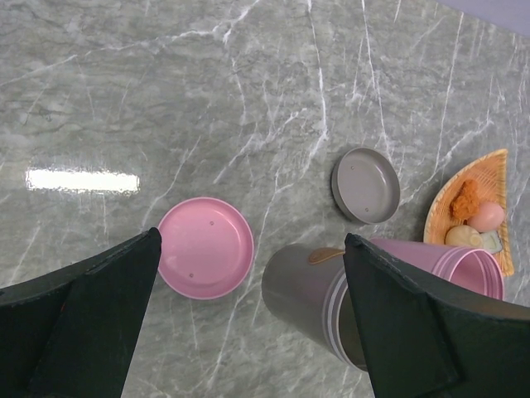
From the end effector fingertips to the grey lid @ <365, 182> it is 14 inches.
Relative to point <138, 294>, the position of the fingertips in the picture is higher.
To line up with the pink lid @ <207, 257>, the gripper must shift left.
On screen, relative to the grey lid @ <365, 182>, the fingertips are lower.
